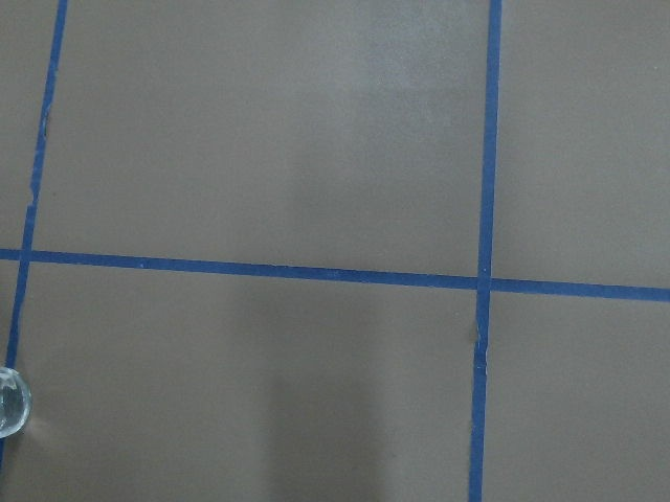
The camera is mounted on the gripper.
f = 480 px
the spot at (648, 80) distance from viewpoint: 389 mm.
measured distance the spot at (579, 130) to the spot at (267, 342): 308 mm.
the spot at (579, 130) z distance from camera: 392 mm.
